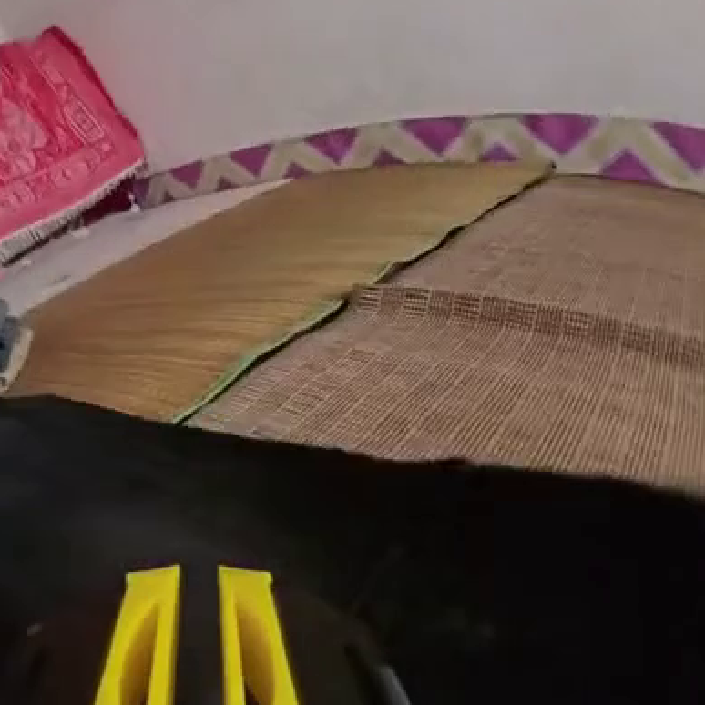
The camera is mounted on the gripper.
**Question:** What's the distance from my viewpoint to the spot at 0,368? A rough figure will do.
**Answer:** 95 centimetres.

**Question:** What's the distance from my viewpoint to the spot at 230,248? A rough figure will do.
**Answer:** 155 centimetres.

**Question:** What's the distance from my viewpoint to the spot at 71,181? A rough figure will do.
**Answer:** 298 centimetres.

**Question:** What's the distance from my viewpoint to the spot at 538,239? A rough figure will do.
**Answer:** 121 centimetres.

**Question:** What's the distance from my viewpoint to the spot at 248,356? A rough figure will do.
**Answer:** 79 centimetres.

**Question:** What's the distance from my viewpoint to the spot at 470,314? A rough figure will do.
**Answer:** 83 centimetres.

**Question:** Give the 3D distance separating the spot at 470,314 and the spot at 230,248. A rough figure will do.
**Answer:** 92 centimetres.

